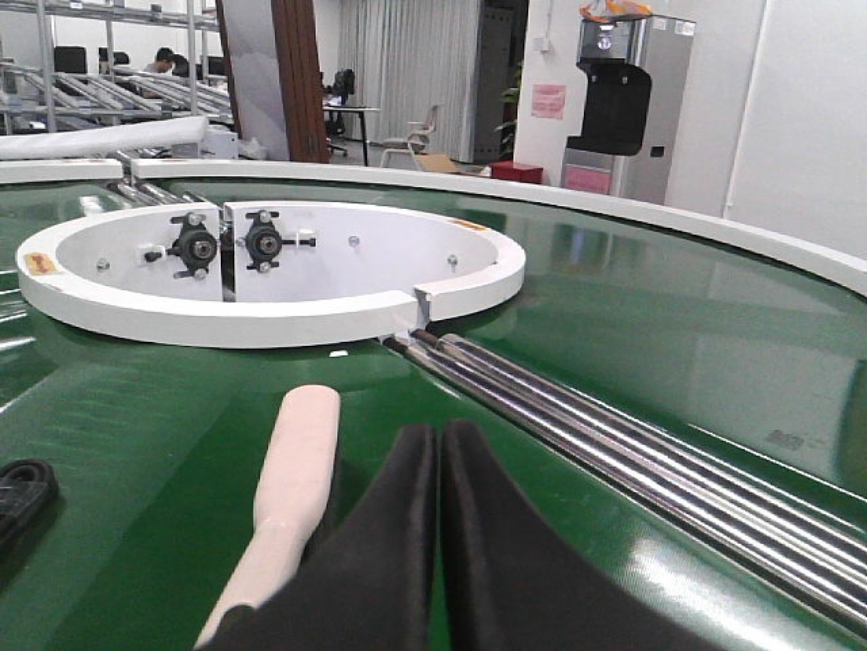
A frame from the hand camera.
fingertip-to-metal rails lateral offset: 5 inches to the right
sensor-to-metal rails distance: 20 inches
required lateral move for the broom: left
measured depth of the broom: 14 inches
